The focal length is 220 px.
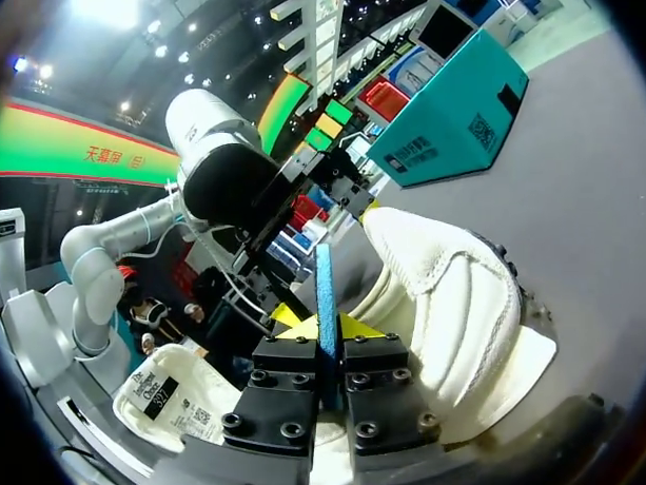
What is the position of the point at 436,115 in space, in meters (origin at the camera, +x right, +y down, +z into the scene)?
(0.148, -0.165, 0.230)

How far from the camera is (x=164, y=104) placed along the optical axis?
3.73 metres

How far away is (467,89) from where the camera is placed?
0.684ft

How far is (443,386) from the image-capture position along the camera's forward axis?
0.203 feet

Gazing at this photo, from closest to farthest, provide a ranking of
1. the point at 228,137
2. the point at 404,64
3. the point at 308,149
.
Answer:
the point at 228,137 < the point at 308,149 < the point at 404,64

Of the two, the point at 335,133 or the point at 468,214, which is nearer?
the point at 468,214

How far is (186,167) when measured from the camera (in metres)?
0.13

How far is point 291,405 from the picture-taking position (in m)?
0.06

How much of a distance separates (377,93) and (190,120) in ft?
24.57

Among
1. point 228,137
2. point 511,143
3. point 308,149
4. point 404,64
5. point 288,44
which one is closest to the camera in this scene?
point 228,137

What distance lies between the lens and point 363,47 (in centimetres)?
574.4

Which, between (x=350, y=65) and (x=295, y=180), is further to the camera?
(x=350, y=65)

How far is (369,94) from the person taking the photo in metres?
5.93

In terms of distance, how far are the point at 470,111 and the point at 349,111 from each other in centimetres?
773.0

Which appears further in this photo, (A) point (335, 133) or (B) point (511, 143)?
(A) point (335, 133)

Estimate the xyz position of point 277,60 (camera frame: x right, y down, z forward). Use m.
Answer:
(-1.430, -5.444, 4.987)

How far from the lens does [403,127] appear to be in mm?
316

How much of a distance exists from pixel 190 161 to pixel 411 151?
14.49 inches

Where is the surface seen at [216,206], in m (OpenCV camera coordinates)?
(-0.083, -0.028, 0.159)

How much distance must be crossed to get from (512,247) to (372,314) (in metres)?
0.13

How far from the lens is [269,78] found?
5403 mm

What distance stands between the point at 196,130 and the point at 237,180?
11.1 cm

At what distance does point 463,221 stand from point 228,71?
6.68 m
